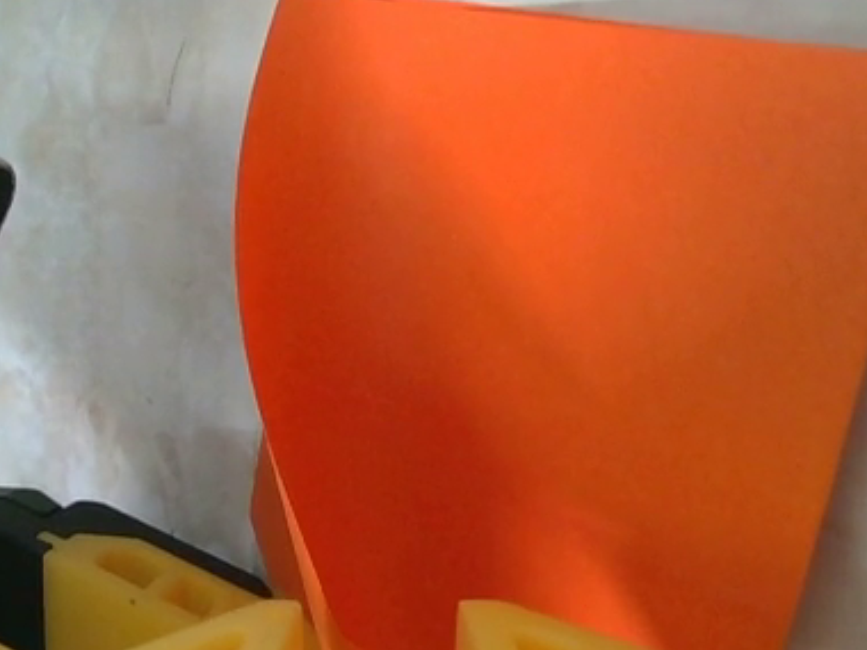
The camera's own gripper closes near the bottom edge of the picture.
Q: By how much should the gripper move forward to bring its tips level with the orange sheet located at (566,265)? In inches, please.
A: 1.0
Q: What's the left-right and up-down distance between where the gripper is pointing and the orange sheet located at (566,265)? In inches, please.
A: right by 0.8 / up by 1.3
